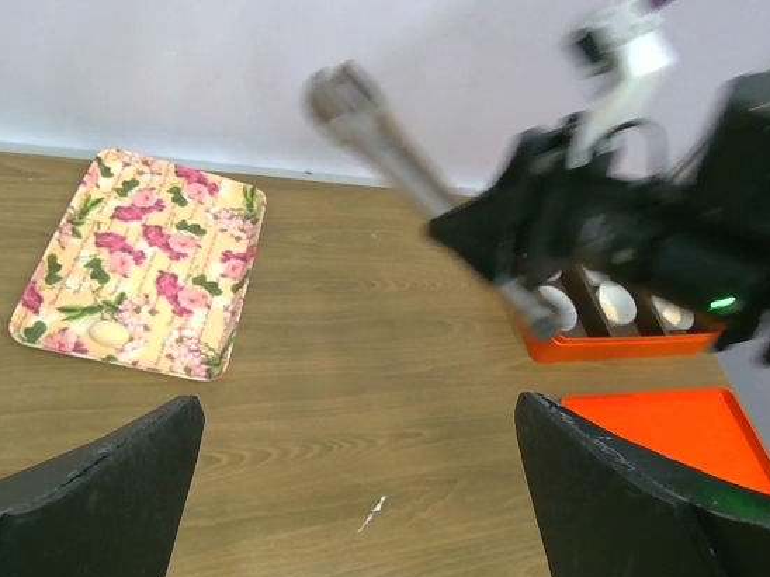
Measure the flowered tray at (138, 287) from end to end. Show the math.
True span ≈ 21.3 cm
Edge pixels: (51, 242), (245, 290)
Apparent span = √((245 − 51)² + (290 − 242)²) = 200 px
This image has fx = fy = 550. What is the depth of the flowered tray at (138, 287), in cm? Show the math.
Depth = focal length × true span ÷ apparent span = 550 × 21.3 ÷ 200 = 58.6 cm
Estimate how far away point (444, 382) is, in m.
0.665
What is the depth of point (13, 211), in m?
0.606
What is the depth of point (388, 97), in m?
0.720
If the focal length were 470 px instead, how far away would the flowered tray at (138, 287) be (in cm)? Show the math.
Depth = focal length × true span ÷ apparent span = 470 × 21.3 ÷ 200 = 50.1 cm
